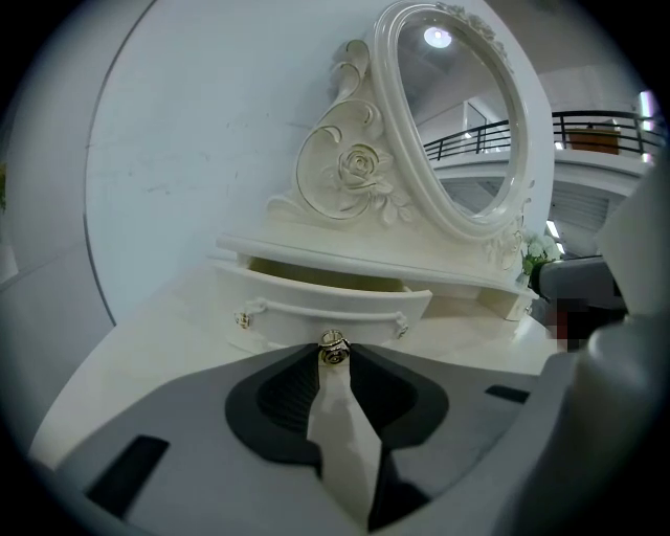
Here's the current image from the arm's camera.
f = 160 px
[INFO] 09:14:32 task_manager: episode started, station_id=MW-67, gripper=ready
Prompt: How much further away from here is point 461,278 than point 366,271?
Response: 49 millimeters

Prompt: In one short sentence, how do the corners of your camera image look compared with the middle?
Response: The corners are dark, while the middle is brightly lit.

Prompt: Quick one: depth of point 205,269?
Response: 229 millimeters

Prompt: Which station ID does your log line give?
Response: MW-67

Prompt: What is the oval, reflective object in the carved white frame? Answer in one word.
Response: Mirror

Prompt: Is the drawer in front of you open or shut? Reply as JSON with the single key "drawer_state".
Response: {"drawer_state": "open"}

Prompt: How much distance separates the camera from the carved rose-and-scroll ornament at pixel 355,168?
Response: 186 millimeters

